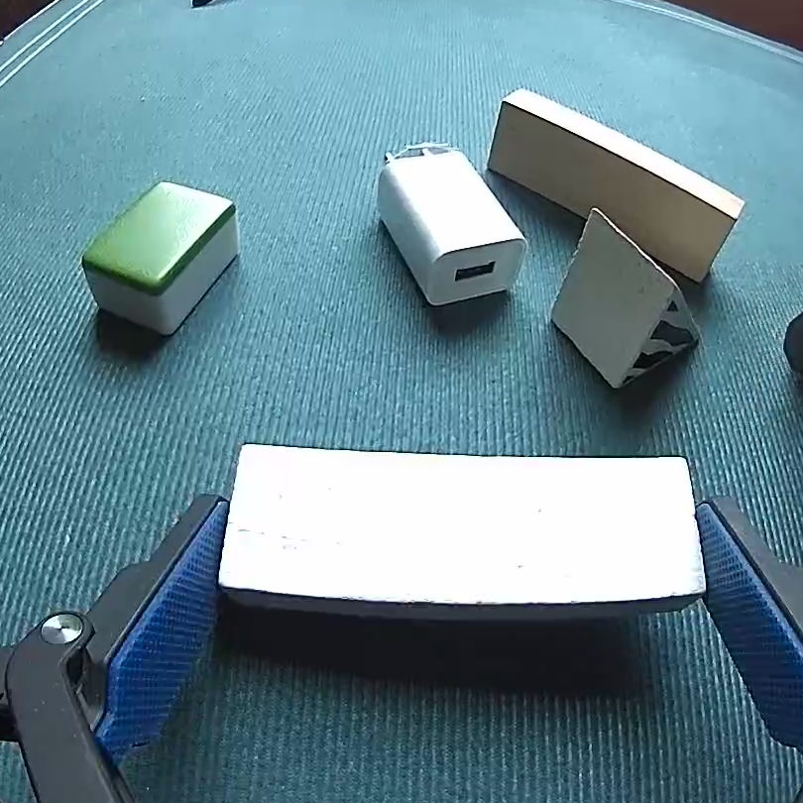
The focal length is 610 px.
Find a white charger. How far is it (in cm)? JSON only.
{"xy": [451, 233], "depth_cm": 16.0}
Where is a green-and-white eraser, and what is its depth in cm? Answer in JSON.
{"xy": [165, 251], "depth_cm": 14.1}
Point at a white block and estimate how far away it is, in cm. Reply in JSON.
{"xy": [628, 317], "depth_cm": 14.7}
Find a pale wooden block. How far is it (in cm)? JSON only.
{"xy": [363, 532], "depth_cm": 10.3}
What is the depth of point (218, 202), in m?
0.157
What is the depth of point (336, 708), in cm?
9.7
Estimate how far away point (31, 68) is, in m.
0.244
